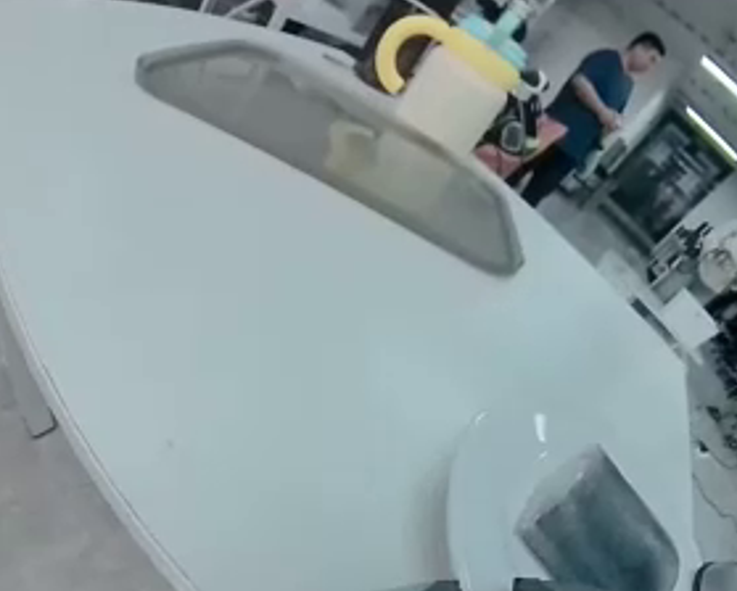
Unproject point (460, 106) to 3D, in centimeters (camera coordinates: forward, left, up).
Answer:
(49.2, -10.5, 24.1)

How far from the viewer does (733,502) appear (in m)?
1.742

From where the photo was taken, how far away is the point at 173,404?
0.450ft

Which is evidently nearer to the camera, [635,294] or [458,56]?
[458,56]

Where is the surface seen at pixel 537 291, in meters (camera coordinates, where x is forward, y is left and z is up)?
(0.356, -0.156, 0.008)

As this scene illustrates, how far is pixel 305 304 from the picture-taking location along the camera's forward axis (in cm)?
20.3

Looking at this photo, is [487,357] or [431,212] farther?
[431,212]

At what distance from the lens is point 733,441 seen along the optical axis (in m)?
2.423

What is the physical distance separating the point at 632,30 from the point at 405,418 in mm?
5892

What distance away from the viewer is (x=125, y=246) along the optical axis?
0.592ft

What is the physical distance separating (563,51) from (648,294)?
378.2 centimetres

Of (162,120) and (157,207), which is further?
(162,120)

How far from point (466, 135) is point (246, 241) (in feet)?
1.321

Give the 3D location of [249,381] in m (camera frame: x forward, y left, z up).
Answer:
(0.157, 0.047, -0.032)

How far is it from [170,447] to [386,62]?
1.735 feet

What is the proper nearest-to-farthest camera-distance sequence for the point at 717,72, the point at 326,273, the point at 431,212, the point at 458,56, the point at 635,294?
the point at 326,273 < the point at 431,212 < the point at 458,56 < the point at 635,294 < the point at 717,72

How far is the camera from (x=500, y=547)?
117mm

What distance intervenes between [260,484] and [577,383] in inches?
9.40

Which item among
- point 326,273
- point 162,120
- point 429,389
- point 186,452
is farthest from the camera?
point 162,120

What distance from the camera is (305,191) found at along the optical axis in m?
0.284

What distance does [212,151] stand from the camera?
0.882 feet

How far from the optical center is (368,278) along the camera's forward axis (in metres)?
0.242

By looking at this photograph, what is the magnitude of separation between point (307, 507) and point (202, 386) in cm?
5.8
